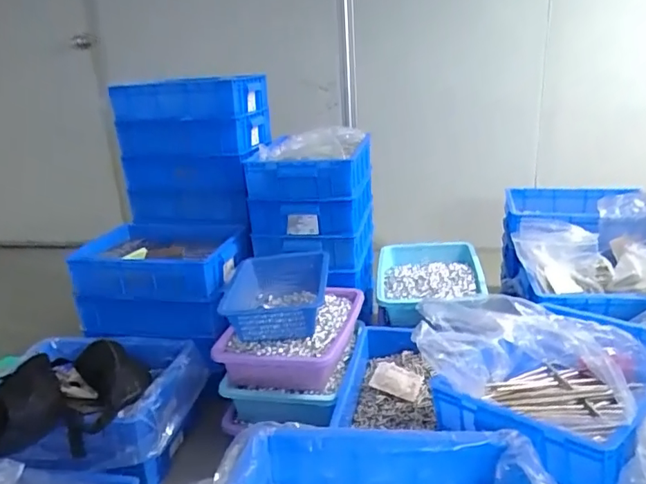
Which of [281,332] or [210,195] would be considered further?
[210,195]

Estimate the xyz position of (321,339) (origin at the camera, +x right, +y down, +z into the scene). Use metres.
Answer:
(-0.002, 0.216, 1.145)

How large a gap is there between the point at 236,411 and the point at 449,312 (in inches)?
20.77

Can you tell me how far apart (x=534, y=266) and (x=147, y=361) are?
3.258ft

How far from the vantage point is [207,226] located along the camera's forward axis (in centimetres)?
147.6

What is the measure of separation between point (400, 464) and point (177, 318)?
0.71 m

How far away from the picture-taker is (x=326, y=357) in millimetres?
1065

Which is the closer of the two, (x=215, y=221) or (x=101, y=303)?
(x=101, y=303)

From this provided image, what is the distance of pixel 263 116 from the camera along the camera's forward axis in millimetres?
1590

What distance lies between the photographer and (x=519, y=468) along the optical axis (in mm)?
709

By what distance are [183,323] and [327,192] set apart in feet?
1.59

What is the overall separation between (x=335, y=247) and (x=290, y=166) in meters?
0.24

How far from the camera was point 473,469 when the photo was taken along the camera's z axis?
761mm

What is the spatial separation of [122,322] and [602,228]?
1273 millimetres

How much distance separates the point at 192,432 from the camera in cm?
136.5

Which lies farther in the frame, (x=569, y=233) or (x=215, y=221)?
(x=215, y=221)

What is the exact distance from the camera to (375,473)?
784mm

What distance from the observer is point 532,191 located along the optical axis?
5.418 ft

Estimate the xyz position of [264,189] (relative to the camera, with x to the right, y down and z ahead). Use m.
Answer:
(-0.162, -0.145, 1.426)

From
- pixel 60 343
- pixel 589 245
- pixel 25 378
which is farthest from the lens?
pixel 60 343

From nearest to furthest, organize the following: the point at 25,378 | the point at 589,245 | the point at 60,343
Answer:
the point at 25,378, the point at 589,245, the point at 60,343

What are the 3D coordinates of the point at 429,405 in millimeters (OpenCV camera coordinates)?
(235, 362, 1140)

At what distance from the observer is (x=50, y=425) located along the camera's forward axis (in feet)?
3.43
